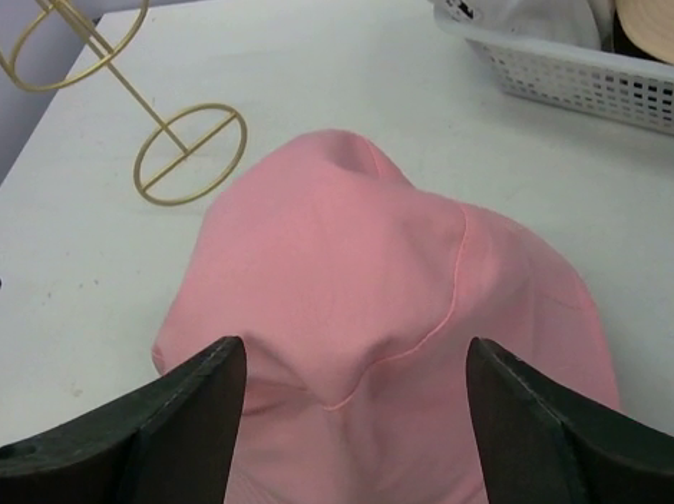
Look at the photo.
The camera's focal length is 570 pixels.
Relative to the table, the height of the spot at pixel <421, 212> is 0.249 metres.
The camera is 0.414 metres above the table.
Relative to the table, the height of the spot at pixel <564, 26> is 0.109 metres.
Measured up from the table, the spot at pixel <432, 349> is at 0.231 metres.
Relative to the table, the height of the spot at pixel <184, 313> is 0.242 metres.
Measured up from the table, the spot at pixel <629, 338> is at 0.000 metres.
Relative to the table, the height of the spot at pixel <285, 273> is 0.250 metres.
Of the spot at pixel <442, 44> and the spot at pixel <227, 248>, the spot at pixel <442, 44> is lower.
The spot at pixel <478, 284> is 0.235 metres above the table.
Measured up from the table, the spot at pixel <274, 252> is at 0.251 metres.
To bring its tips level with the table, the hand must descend 0.282 metres.
